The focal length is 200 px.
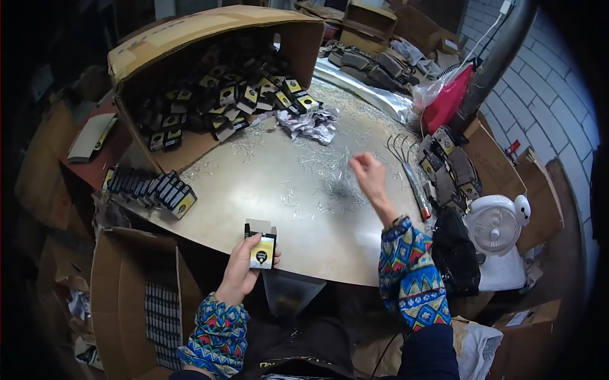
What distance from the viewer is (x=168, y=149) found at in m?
0.45

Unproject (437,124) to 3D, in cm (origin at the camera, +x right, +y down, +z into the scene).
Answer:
(49.8, -27.0, 58.4)

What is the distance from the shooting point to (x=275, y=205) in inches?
18.11

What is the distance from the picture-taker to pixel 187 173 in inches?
17.81

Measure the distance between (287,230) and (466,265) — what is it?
0.51 m

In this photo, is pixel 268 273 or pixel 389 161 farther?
pixel 389 161

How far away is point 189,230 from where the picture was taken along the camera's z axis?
0.39 m

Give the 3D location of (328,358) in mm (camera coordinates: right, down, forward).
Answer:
(64, 471, 414)

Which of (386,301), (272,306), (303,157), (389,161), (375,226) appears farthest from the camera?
(389,161)

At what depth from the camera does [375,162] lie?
1.258 ft

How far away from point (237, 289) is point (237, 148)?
375mm

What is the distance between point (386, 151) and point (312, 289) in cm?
50.1

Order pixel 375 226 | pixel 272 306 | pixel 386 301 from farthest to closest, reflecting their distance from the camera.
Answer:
1. pixel 375 226
2. pixel 272 306
3. pixel 386 301

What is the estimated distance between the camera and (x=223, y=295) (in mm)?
290

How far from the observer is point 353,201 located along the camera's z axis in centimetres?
50.7

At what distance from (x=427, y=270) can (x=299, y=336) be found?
1.543 ft

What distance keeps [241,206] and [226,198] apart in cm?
4.5

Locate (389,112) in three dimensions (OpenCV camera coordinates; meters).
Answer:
(0.353, -0.357, 0.728)

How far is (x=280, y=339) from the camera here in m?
0.48

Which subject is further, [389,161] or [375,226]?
[389,161]

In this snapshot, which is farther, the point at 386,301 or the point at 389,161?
the point at 389,161

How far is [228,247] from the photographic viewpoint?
0.40 meters

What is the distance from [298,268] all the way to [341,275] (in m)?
0.10
